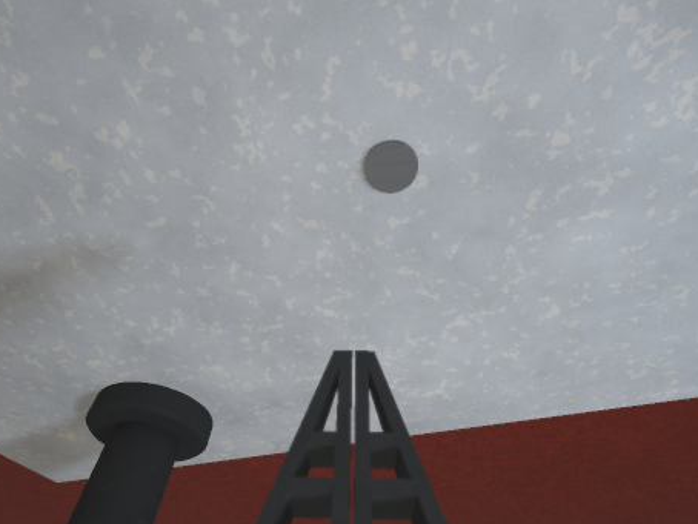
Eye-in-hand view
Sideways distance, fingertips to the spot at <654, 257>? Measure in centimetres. 15 centimetres to the right
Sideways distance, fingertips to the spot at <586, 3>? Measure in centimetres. 7 centimetres to the right
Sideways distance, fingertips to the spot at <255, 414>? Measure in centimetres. 8 centimetres to the left
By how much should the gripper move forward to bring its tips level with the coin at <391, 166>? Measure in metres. 0.11 metres
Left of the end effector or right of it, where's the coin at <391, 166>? right
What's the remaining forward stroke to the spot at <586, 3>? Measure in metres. 0.11 metres
